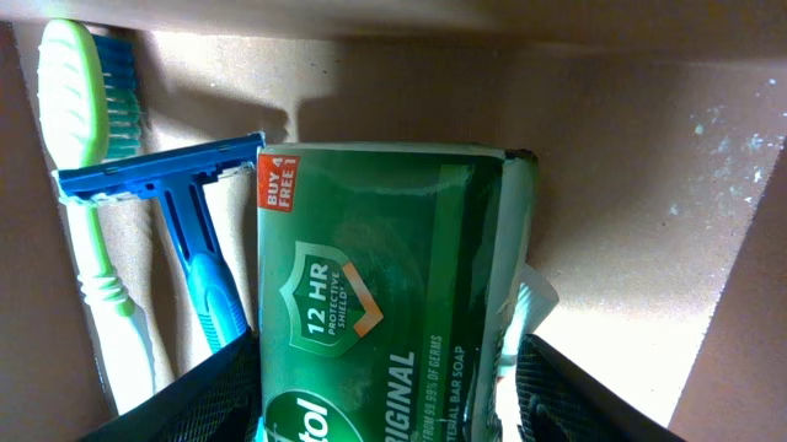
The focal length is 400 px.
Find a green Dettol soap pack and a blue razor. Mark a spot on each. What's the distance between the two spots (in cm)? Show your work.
Green Dettol soap pack: pixel (395, 220), depth ≈ 7.0 cm
Blue razor: pixel (167, 176), depth ≈ 8.6 cm
Difference in the image plane ≈ 5.0 cm
Depth difference = 8.6 - 7.0 = 1.6 cm
Straight-line distance = sqrt(difference in the image plane^2 + depth difference^2) = sqrt(5.0^2 + 1.6^2) = 5.2 cm
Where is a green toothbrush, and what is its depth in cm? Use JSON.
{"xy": [89, 104], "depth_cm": 8.4}
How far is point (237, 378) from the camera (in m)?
0.081
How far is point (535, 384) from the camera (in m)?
0.084
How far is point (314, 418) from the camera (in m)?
0.080
